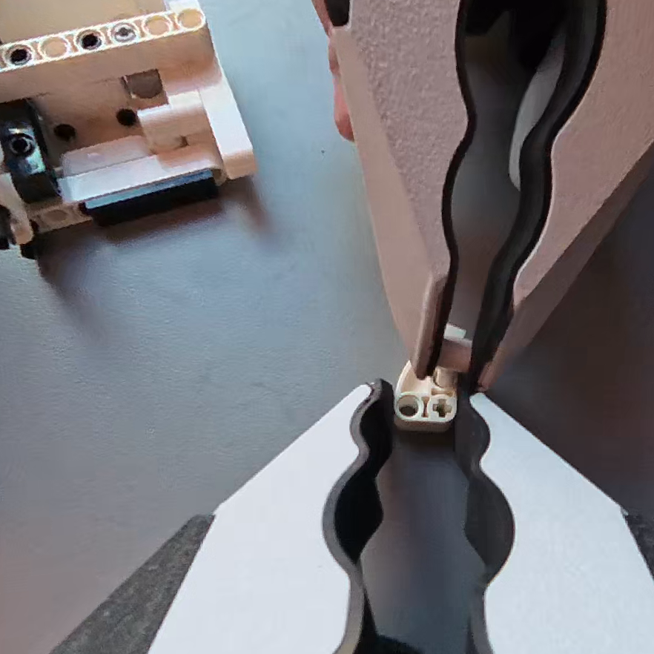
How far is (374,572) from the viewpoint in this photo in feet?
0.435

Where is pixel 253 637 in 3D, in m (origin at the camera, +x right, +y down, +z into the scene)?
(-0.009, 0.039, 0.071)

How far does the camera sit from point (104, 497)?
5.73 inches

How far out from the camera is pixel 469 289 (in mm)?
166

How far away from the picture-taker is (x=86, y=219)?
0.587 feet

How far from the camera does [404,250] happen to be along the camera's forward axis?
4.75 inches

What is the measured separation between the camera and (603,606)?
6.8 centimetres

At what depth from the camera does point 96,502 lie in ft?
0.477

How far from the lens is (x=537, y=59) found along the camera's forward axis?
15.3cm

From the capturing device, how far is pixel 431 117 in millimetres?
113
